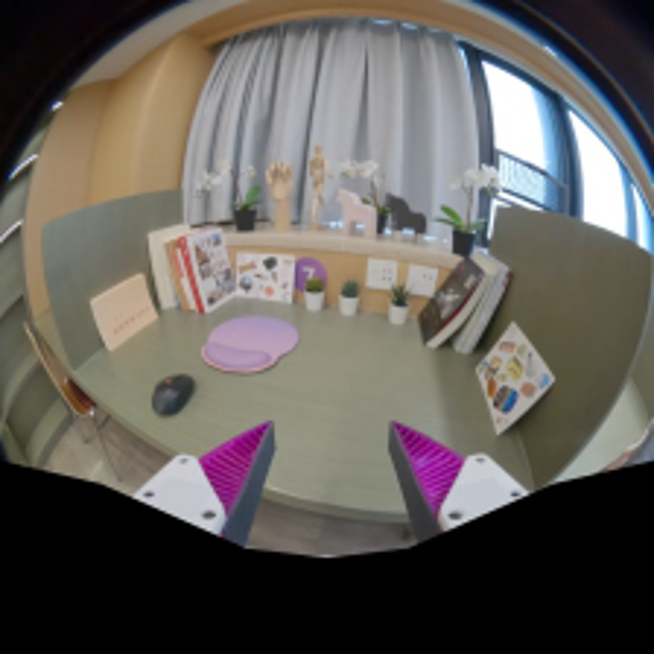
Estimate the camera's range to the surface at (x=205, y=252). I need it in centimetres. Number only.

70.2

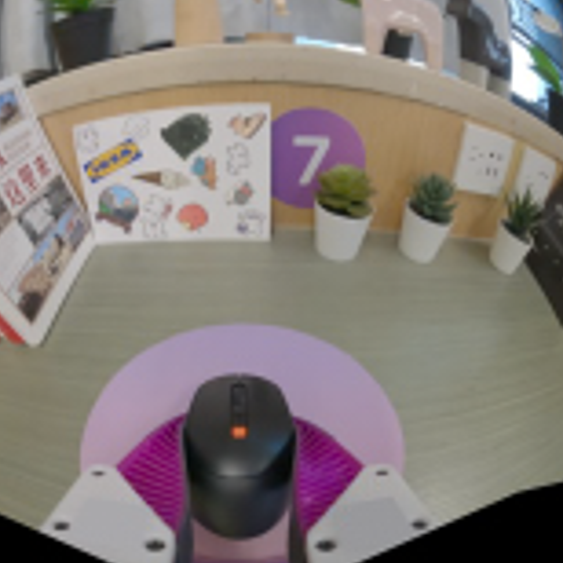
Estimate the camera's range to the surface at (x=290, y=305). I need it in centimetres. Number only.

29.6

